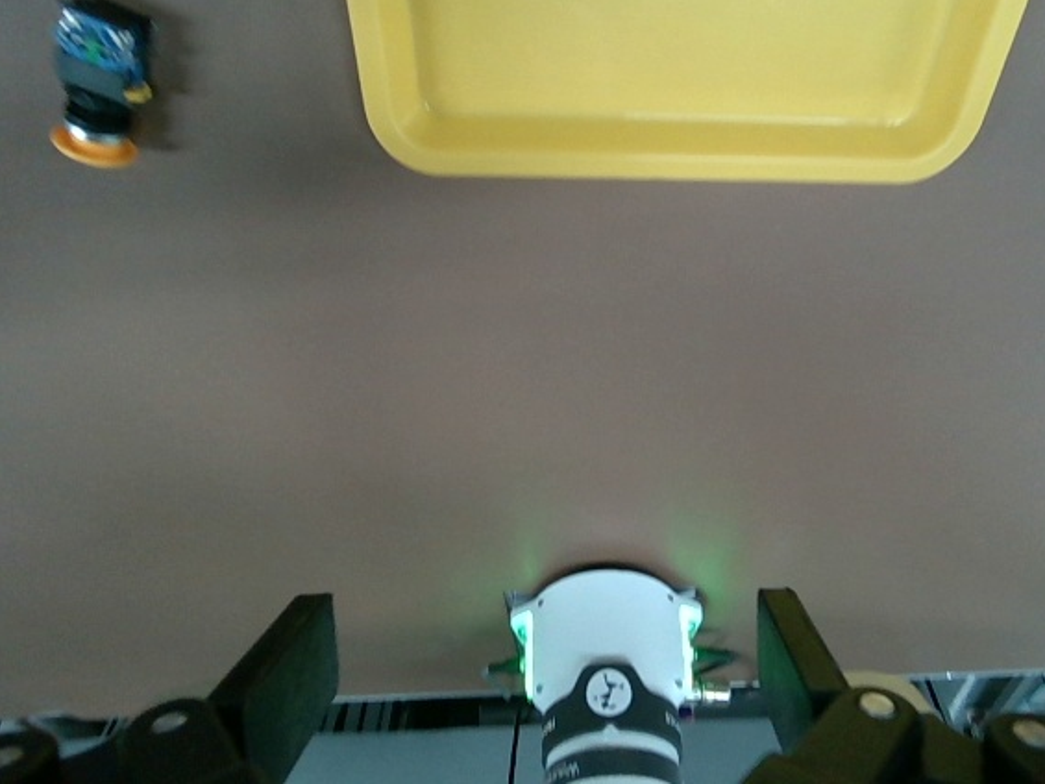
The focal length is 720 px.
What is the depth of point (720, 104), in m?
0.402
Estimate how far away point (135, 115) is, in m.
0.399
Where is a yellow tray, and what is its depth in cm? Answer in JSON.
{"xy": [550, 36], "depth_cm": 37.7}
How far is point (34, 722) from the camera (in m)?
0.831
